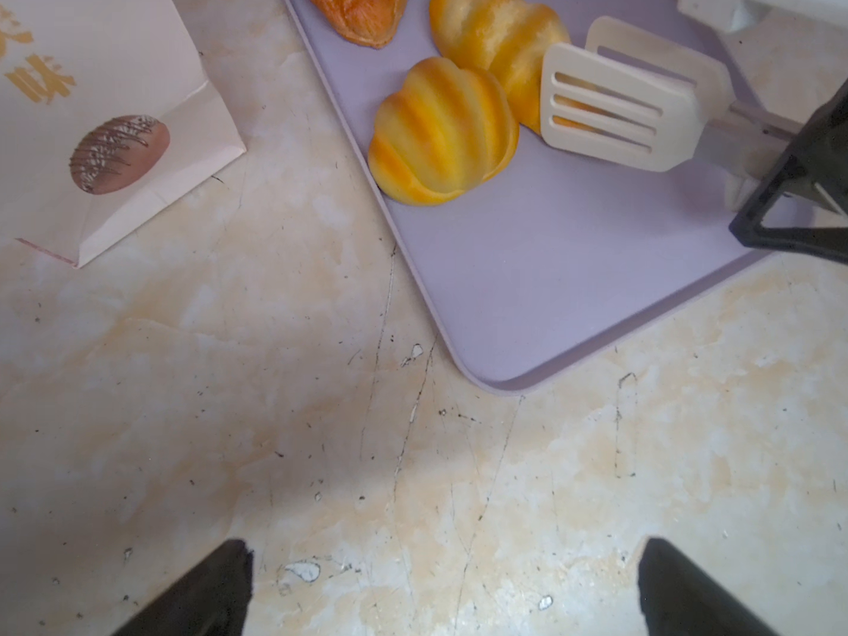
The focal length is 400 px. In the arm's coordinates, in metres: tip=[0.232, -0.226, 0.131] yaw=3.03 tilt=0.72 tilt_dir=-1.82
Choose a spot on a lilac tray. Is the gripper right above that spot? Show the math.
Lilac tray: pixel (580, 244)
Where the gripper would land: (413, 499)
Offset right in the image ≈ 0.103 m
Offset up in the image ≈ 0.138 m
Image right, in the arm's axes = (cos(yaw), sin(yaw)) = (cos(3.03), sin(3.03)) = (-0.994, 0.111)
Image up, in the arm's axes = (-sin(yaw), cos(yaw)) = (-0.111, -0.994)
Move = offset right × image right + offset up × image up = 0.103 × (-0.994, 0.111) + 0.138 × (-0.111, -0.994) = (-0.118, -0.126) m
Goal = tip + move = (0.232, -0.226) + (-0.118, -0.126) = (0.114, -0.352) m
Distance to move = √((-0.118)² + (-0.126)²) = 0.173 m
Lined up (within 0.02 m)? 0.173 ≥ 0.02, so no
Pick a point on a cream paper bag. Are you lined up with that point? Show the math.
Cream paper bag: pixel (49, 115)
Where the gripper would land: (413, 499)
Offset right in the image ≈ -0.144 m
Offset up in the image ≈ 0.142 m
Image right, in the arm's axes = (cos(yaw), sin(yaw)) = (cos(3.03), sin(3.03)) = (-0.994, 0.111)
Image up, in the arm's axes = (-sin(yaw), cos(yaw)) = (-0.111, -0.994)
Move = offset right × image right + offset up × image up = -0.144 × (-0.994, 0.111) + 0.142 × (-0.111, -0.994) = (0.127, -0.157) m
Goal = tip + move = (0.232, -0.226) + (0.127, -0.157) = (0.359, -0.383) m
Distance to move = √(0.127² + (-0.157)²) = 0.202 m
Lined up (within 0.02 m)? 0.202 ≥ 0.02, so no
